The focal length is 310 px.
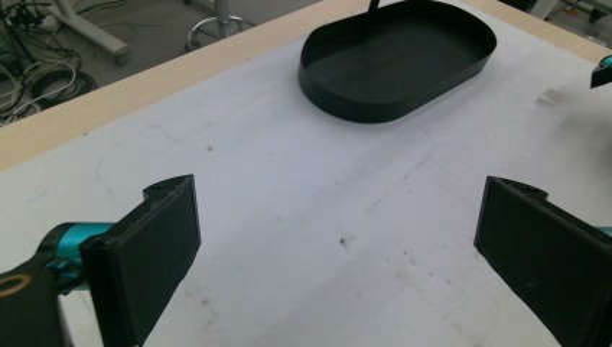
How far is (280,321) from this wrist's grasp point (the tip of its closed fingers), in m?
0.147

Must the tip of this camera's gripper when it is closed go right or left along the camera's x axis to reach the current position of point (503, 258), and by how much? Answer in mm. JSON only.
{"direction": "right", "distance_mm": 45}

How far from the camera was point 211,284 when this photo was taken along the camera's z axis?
0.232 metres

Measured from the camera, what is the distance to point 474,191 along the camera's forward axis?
30.2 centimetres

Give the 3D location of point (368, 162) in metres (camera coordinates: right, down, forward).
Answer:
(0.062, -0.011, 0.312)

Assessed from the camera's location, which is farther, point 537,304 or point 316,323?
point 316,323

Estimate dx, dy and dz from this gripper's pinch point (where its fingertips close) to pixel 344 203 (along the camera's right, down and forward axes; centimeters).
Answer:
(2.5, 1.9, 16.9)

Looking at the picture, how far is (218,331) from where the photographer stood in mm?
214

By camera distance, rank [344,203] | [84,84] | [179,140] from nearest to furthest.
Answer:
[344,203] < [179,140] < [84,84]

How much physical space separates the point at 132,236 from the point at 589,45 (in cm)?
72.4

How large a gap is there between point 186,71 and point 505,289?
16.23 inches

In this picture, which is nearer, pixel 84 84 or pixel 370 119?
pixel 370 119

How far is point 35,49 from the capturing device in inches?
52.41

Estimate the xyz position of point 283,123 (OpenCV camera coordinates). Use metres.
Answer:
(-0.024, -0.053, 0.335)

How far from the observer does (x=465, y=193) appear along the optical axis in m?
0.300

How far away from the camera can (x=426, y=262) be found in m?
0.255

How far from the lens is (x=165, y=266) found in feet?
0.245

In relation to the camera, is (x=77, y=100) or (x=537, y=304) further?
(x=77, y=100)

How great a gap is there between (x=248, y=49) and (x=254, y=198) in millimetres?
252

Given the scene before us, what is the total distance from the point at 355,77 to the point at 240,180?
201mm

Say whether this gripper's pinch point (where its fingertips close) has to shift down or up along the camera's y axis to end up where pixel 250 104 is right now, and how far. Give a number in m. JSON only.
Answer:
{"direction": "up", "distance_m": 0.083}

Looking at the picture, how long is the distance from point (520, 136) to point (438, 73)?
0.127m

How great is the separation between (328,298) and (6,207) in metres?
0.270

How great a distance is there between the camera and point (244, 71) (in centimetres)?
38.0

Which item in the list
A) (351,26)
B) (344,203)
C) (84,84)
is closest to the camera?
(344,203)

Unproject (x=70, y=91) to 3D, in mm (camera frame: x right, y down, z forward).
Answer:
(-911, -315, 1198)

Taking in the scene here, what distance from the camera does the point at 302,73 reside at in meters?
0.352
